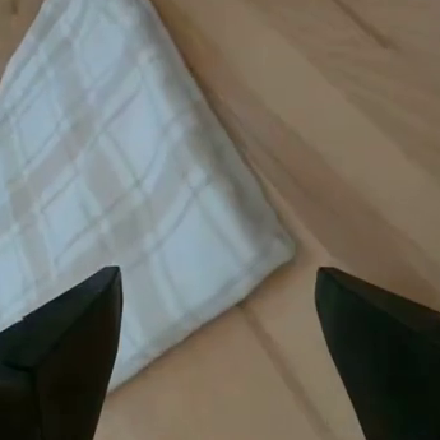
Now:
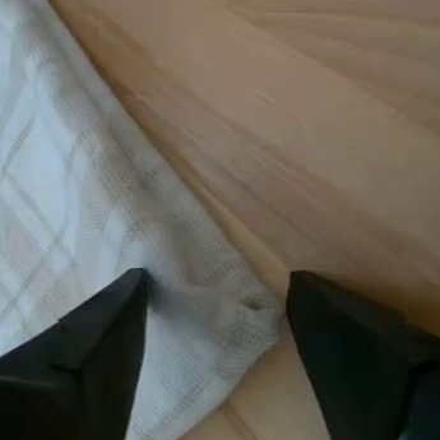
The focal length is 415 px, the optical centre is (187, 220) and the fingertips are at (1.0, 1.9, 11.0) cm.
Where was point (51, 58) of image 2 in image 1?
[160, 55]
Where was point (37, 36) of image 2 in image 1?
[149, 35]
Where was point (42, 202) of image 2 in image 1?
[132, 154]
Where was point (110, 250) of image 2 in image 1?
[188, 190]
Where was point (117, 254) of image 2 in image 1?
[192, 194]
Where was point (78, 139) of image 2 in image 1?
[176, 115]
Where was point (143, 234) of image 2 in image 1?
[215, 184]
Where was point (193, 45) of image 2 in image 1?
[262, 68]
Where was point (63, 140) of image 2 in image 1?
[163, 114]
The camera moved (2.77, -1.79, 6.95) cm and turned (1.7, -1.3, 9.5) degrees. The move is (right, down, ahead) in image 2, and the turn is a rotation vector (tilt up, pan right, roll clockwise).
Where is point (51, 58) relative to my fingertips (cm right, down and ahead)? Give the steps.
Same point in image 1: (160, 55)
Lens distortion: small
With the camera's turn undone = (160, 55) rotated by (-1.7, 1.3, -9.5) degrees = (144, 75)
Disparity in x = 144 − 51 = 93 px
Pixels from centre = 144 − 187 = -43 px
Depth = (focal length × move right − pixels from centre × move ahead) ÷ disparity = (415 × 2.77 − (-43) × 6.95) ÷ 93 = (1149.55 − (-298.85)) ÷ 93 = 1448.4 ÷ 93 = 15.6 cm
Right of the camera = (x − centre x) × depth ÷ focal length = (51 − 187) × 15.6 ÷ 415 = -5.1 cm
Down from the camera = (y − centre y) × depth ÷ focal length = (58 − 220) × 15.6 ÷ 415 = -6.1 cm
From the fingertips = (right, down, depth) − fingertips = (-5.1, -6.1, 15.6) − (1.0, 1.9, 11.0) = (-6.1, -8.0, 4.6) cm
Between the fingers? no
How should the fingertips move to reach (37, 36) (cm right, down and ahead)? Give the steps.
Same point in image 1: (149, 35)
Lens distortion: small
With the camera's turn undone = (149, 35) rotated by (-1.7, 1.3, -9.5) degrees = (130, 58)
Disparity in x = 130 − 37 = 93 px
Pixels from centre = 130 − 187 = -57 px
Depth = (focal length × move right − pixels from centre × move ahead) ÷ disparity = (415 × 2.77 − (-57) × 6.95) ÷ 93 = (1149.55 − (-396.15)) ÷ 93 = 1545.7 ÷ 93 = 16.6 cm
Right of the camera = (x − centre x) × depth ÷ focal length = (37 − 187) × 16.6 ÷ 415 = -6.0 cm
Down from the camera = (y − centre y) × depth ÷ focal length = (36 − 220) × 16.6 ÷ 415 = -7.4 cm
From the fingertips = (right, down, depth) − fingertips = (-6.0, -7.4, 16.6) − (1.0, 1.9, 11.0) = (-7.0, -9.3, 5.6) cm
Between the fingers? no
